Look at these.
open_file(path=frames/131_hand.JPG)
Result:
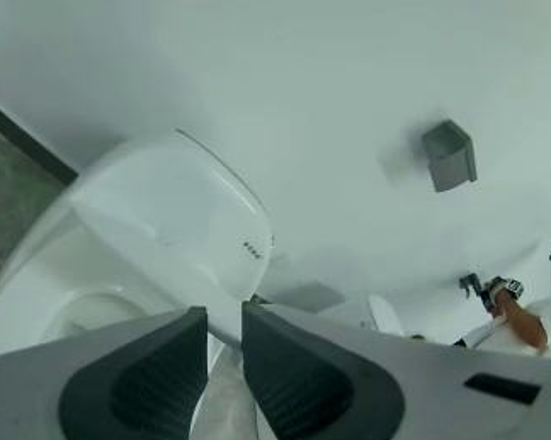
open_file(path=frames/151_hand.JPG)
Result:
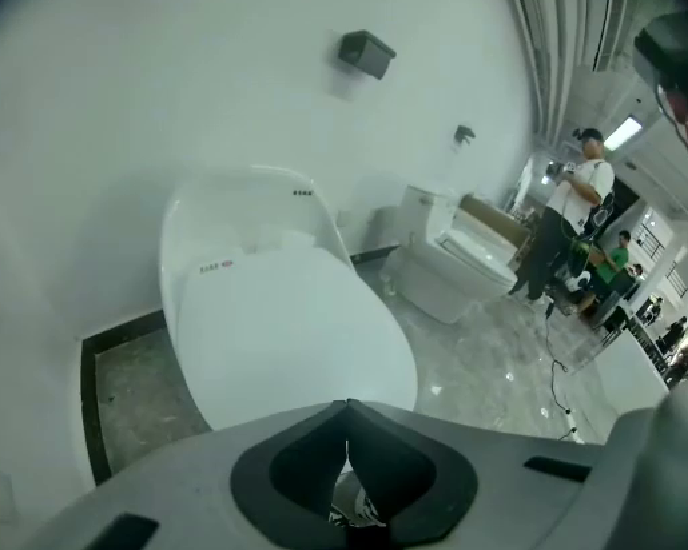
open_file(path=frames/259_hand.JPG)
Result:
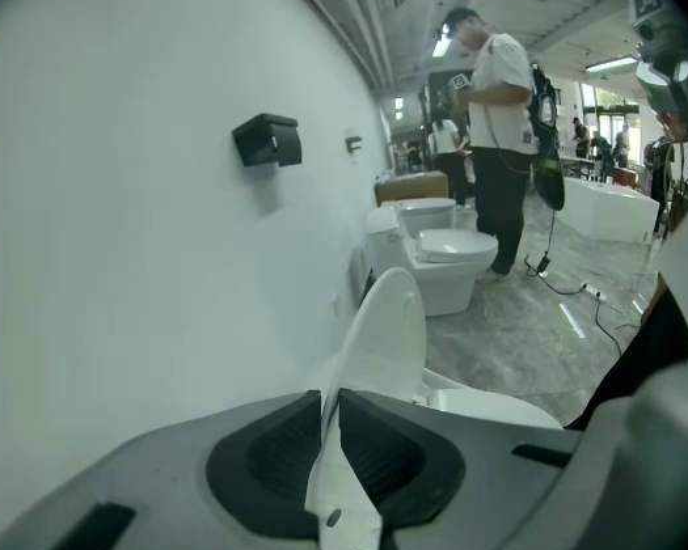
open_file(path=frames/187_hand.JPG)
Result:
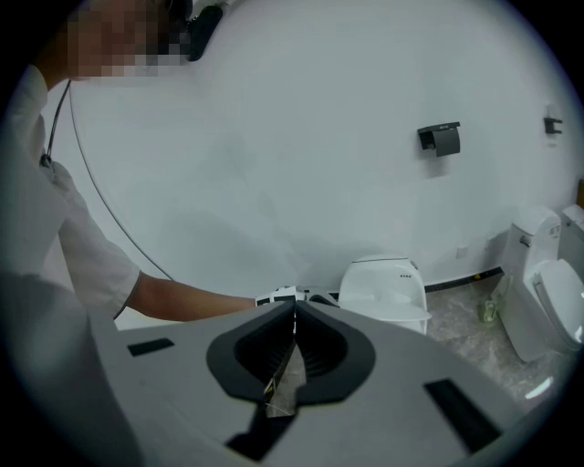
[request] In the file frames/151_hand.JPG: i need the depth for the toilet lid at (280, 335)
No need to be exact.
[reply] It's roughly 29 centimetres from the lens.
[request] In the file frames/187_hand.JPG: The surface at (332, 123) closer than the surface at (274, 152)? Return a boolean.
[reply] True
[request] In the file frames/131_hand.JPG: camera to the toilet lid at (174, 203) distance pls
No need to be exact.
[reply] I'd estimate 43 centimetres.
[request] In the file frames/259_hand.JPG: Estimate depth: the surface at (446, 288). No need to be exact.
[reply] That's 111 centimetres.
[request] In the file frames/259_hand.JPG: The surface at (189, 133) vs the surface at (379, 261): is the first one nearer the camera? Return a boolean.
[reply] True
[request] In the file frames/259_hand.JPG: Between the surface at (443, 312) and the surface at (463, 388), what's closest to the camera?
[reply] The closer one is the surface at (463, 388).
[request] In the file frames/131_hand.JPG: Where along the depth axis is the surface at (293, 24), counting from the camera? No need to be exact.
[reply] Looks like 46 centimetres.
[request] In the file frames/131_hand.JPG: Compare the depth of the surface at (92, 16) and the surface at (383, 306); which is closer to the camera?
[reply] Pretty sure it's the surface at (92, 16).
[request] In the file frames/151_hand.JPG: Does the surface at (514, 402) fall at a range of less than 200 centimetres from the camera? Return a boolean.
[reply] True
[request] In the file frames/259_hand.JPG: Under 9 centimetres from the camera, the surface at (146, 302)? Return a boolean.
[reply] False
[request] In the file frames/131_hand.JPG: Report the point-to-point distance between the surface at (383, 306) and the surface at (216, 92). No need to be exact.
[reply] Around 104 centimetres, point to point.
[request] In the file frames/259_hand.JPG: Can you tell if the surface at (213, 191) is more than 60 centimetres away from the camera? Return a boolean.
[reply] False
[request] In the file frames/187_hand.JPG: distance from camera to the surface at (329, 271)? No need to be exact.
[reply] About 102 centimetres from the camera.
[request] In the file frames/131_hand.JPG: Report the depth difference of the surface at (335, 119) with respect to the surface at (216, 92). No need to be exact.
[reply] Around 9 centimetres, I think.
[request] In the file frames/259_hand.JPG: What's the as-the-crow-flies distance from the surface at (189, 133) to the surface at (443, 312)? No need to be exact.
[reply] They're about 140 centimetres apart.
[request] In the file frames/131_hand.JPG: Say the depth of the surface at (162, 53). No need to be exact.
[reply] Somewhere near 46 centimetres.
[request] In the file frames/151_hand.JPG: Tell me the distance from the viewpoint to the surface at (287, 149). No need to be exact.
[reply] Depth: 66 centimetres.
